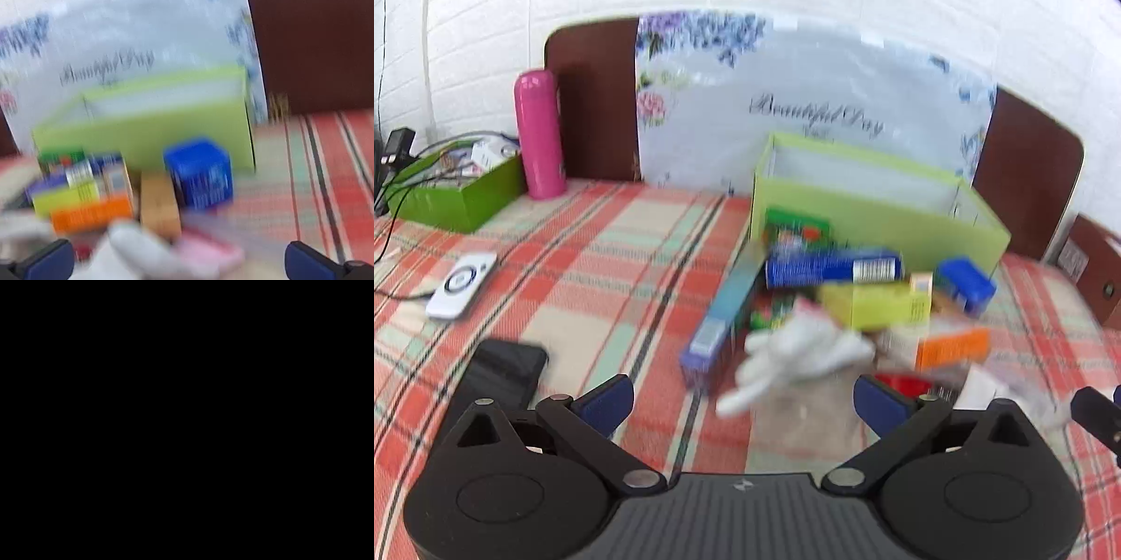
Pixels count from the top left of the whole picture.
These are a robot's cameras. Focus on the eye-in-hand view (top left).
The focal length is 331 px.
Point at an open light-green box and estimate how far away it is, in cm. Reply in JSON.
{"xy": [151, 128], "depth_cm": 36.7}
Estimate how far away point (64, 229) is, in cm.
28.1
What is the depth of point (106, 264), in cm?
22.5
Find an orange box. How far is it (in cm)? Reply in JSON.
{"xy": [93, 218], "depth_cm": 28.3}
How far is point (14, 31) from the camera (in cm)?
51.1
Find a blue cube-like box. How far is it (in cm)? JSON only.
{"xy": [199, 170], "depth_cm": 30.7}
